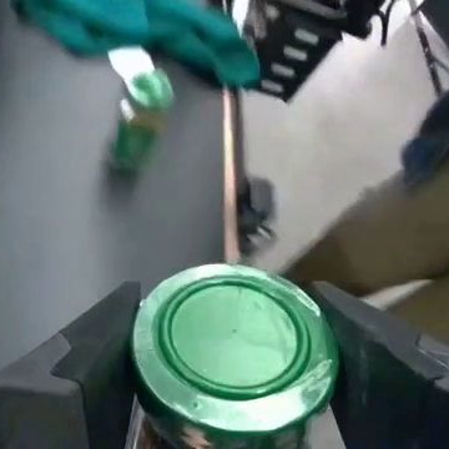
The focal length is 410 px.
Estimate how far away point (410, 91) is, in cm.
215.3
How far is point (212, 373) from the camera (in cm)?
8.2
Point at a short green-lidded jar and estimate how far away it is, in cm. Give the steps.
Pixel: (233, 337)
Opposite edges: (132, 356), (338, 356)
Apparent span = 338 - 132 = 206 px
Actual span ~ 4.3 cm
Distance = focal length * actual span / apparent span = 410 * 4.3 / 206 = 8.6 cm
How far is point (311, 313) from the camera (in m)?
0.092
